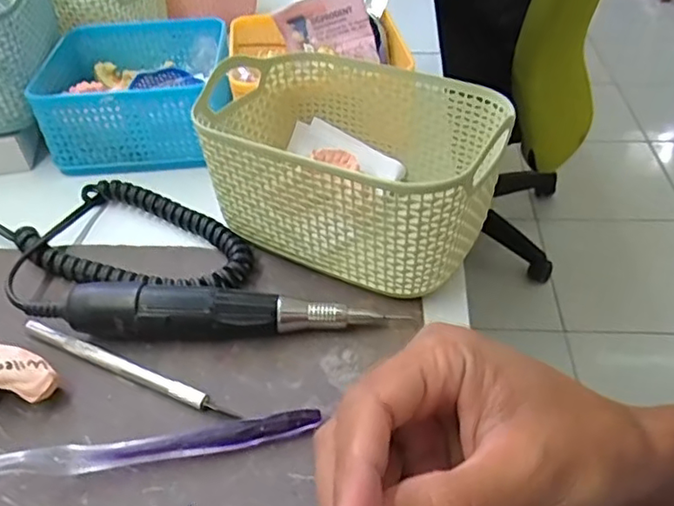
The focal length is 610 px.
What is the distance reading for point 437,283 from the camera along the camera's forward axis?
328mm

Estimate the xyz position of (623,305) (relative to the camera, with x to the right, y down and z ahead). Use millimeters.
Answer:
(748, 137, 1590)

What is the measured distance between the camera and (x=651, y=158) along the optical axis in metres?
1.81

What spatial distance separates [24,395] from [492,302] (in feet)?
4.15

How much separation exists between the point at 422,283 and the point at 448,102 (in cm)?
11.7

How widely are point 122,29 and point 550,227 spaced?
1.42 m

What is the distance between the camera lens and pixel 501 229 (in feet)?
4.79

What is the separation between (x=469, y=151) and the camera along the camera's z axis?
0.38 meters

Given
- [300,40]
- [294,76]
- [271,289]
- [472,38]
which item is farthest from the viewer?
[472,38]

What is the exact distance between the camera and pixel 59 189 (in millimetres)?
451

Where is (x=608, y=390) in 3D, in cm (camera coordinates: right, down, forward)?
(60.1, 30.5, 135.2)

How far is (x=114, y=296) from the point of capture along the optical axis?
31.0 cm

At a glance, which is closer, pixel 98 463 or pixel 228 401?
pixel 98 463

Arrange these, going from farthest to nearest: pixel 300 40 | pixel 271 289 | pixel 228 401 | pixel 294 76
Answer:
pixel 300 40, pixel 294 76, pixel 271 289, pixel 228 401

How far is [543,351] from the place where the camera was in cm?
136.1

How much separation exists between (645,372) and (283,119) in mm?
1223

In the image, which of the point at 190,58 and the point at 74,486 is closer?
the point at 74,486

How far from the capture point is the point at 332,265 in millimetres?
337

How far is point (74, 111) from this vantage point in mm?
414

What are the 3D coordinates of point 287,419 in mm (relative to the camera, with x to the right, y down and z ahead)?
(-22, 74, 272)

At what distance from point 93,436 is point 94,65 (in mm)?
340

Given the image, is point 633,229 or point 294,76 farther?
point 633,229

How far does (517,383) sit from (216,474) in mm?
136
